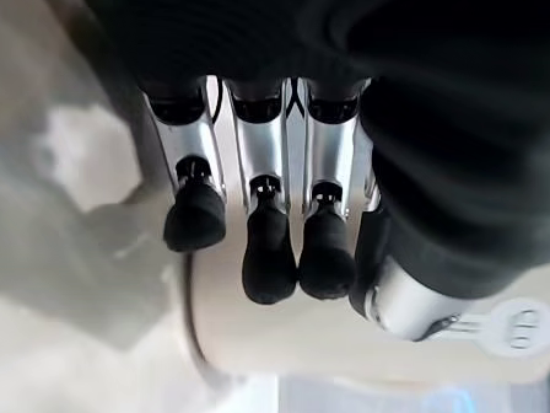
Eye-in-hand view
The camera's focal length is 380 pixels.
Q1. The point at (19, 236) is less than 4 cm from camera, true?
A1. No

Q2. The point at (14, 246) is less than 4.4 cm from camera, true?
A2. No

Q3. The point at (128, 122) is less than 7 cm from camera, true?
A3. No

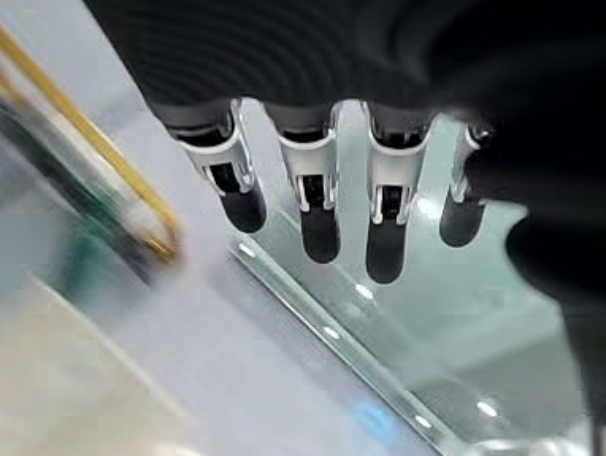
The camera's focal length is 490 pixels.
Q4. The point at (124, 151) is less than 100 cm from camera, true?
A4. Yes

Q5. The point at (141, 42) is less than 3 cm from camera, true?
A5. No

Q6. The point at (26, 189) is less than 100 cm from camera, true?
A6. Yes

